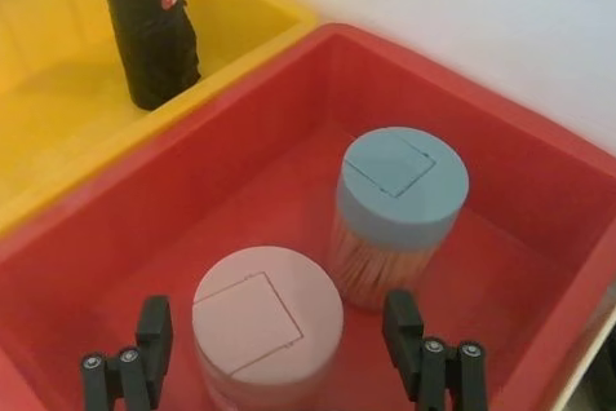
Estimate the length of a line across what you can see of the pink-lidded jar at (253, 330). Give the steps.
Real size ≈ 4.7 cm
Edge pixels: (195, 335), (343, 324)
Apparent size = √((343 - 195)² + (335 - 324)²) = 148 px
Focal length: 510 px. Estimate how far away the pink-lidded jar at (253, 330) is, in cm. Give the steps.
Distance from the camera = focal length · real size / apparent size = 510 · 4.7 / 148 = 16.2 cm
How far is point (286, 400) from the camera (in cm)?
16.3
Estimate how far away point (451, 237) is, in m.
0.27
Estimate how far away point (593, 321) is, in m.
0.19
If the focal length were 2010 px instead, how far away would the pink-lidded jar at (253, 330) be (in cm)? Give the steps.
Distance from the camera = focal length · real size / apparent size = 2010 · 4.7 / 148 = 63.8 cm
